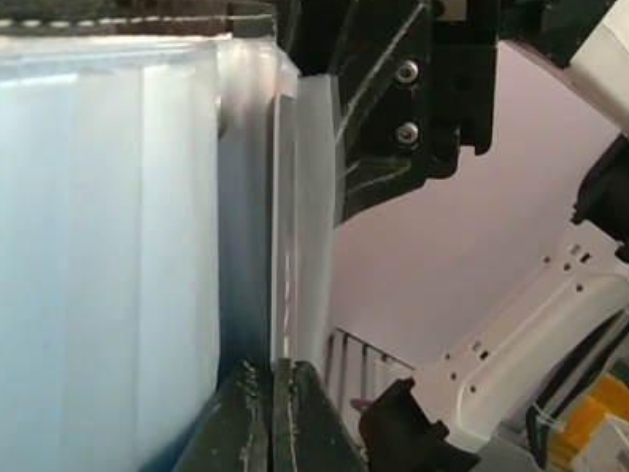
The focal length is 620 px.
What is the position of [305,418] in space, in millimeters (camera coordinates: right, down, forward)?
(-1, 21, 76)

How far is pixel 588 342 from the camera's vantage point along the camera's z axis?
0.830 metres

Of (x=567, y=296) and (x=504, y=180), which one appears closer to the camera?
(x=567, y=296)

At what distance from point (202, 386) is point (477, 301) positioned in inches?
30.42

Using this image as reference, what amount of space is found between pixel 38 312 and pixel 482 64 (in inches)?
6.87

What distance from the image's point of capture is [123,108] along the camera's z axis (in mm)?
76

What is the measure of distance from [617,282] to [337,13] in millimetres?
353

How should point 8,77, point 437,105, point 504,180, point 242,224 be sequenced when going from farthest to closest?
1. point 504,180
2. point 437,105
3. point 242,224
4. point 8,77

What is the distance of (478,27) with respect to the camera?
20.1cm

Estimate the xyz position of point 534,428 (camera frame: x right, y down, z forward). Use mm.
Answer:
(283, 246, 853)

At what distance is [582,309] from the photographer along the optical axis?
470 mm

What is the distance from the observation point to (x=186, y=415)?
3.62 inches

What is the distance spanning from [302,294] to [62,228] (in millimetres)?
62

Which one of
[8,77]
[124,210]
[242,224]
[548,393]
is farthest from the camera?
[548,393]

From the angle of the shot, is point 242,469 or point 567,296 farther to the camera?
point 567,296

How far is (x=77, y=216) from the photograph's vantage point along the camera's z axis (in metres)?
0.072

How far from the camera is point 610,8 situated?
306 mm

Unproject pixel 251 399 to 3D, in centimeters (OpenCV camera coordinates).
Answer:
(-0.8, 2.1, 8.2)

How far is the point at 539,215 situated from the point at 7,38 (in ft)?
2.570

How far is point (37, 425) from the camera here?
71mm

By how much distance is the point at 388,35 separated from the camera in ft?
0.573

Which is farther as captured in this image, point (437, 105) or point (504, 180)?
point (504, 180)
